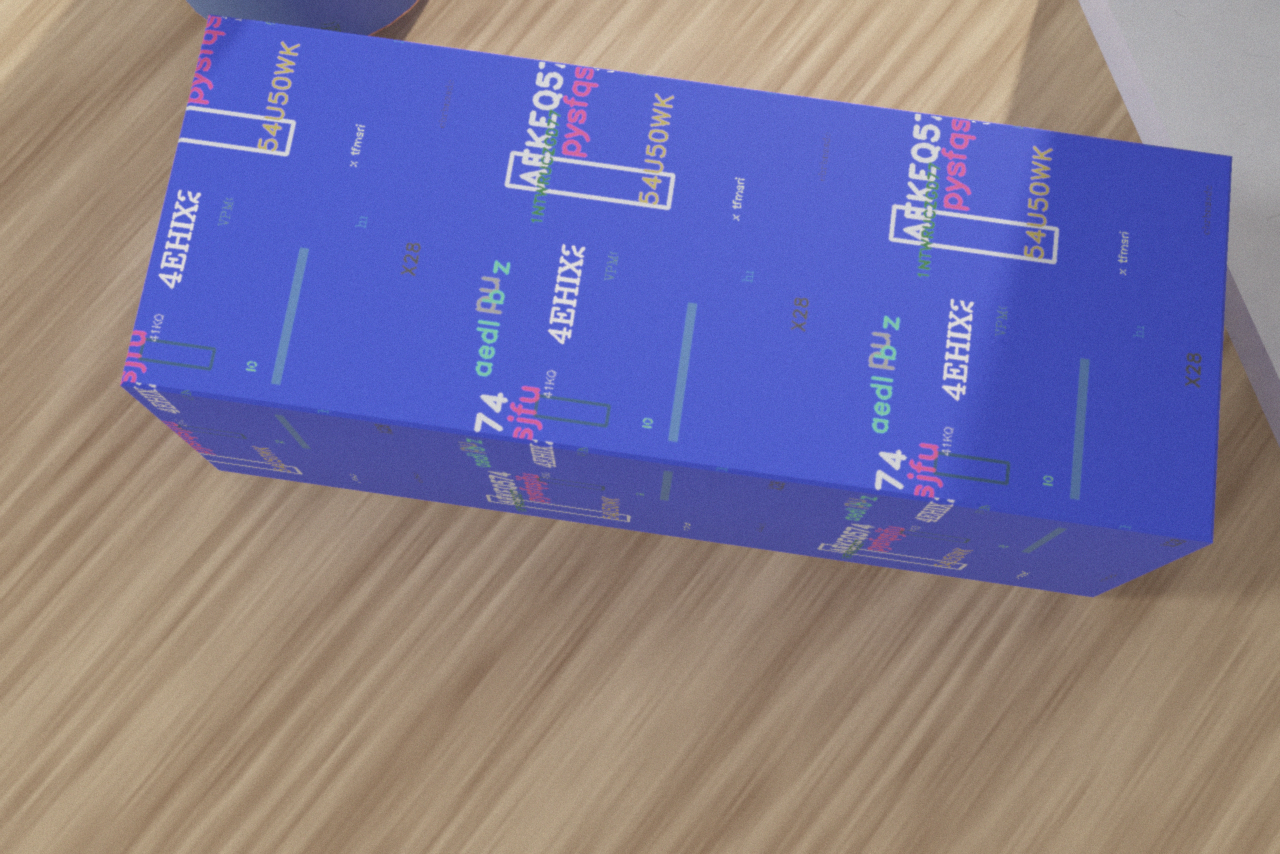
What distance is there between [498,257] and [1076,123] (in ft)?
0.55

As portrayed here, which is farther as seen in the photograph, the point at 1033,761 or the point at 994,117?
the point at 994,117

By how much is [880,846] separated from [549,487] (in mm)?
108

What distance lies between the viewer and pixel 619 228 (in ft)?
0.94

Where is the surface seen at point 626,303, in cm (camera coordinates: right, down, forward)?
(-0.3, -2.3, 28.3)

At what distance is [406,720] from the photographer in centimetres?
33.5

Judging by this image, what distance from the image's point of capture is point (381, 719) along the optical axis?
13.17 inches

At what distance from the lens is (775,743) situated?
1.097 ft

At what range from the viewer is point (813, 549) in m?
0.34

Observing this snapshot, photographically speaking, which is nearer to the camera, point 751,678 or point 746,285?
point 746,285

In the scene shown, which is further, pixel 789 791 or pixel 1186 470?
pixel 789 791

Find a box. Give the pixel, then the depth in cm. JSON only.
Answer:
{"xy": [690, 309], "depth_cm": 28.2}

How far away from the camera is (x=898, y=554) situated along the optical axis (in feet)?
1.07

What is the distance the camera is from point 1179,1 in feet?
1.20

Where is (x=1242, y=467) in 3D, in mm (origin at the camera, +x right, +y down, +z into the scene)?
(140, 9, 352)

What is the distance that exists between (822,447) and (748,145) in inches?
2.41

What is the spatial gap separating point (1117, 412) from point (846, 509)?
5.3cm

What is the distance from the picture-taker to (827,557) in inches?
13.48
